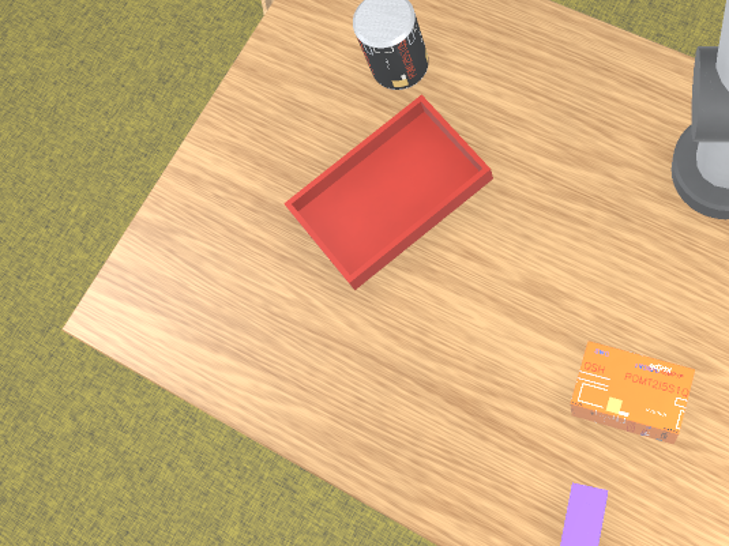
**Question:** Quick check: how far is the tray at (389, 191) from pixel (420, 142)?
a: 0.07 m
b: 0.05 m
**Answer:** a: 0.07 m

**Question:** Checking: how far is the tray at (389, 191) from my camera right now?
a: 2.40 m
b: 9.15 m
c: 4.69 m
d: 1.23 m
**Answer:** d: 1.23 m

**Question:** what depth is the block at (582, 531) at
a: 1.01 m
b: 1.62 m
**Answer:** a: 1.01 m

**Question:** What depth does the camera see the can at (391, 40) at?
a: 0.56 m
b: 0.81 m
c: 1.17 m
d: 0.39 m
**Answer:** c: 1.17 m

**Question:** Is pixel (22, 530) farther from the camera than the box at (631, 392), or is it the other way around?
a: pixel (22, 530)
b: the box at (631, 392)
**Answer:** a: pixel (22, 530)

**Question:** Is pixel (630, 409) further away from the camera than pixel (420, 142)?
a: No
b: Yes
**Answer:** a: No

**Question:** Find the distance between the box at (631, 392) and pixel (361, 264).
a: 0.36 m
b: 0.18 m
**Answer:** a: 0.36 m

